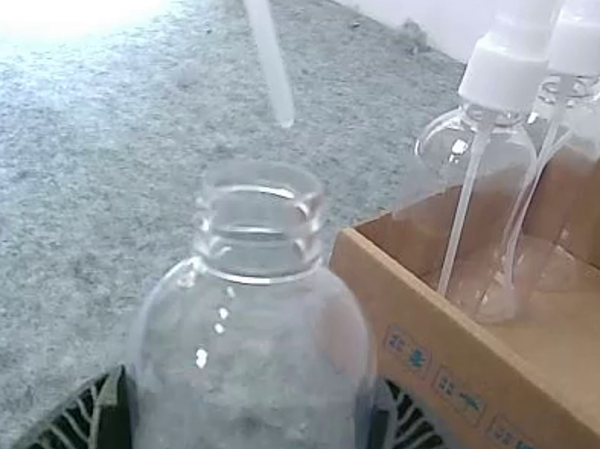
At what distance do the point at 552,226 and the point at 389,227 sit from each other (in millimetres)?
92

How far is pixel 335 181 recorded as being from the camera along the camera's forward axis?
39.4 centimetres

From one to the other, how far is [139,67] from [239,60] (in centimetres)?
7.8

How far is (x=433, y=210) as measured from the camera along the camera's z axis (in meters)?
0.253

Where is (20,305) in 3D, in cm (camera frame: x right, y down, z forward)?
(-11.6, 3.3, 27.7)

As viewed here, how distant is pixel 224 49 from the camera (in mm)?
529

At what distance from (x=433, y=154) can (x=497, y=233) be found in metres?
0.048

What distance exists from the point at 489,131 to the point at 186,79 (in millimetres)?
293

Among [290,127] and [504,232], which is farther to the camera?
[290,127]

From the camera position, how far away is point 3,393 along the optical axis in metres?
0.240

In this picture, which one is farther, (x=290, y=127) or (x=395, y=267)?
(x=290, y=127)

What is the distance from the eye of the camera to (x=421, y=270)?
0.273m

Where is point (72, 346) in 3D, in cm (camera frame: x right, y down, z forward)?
(-8.9, 4.8, 26.3)

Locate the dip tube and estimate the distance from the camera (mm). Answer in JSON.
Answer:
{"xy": [259, 25], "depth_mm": 576}

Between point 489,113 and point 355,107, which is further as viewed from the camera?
point 355,107

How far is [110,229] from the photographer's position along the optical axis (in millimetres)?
326

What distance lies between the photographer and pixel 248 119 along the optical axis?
0.442m

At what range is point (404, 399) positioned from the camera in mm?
119
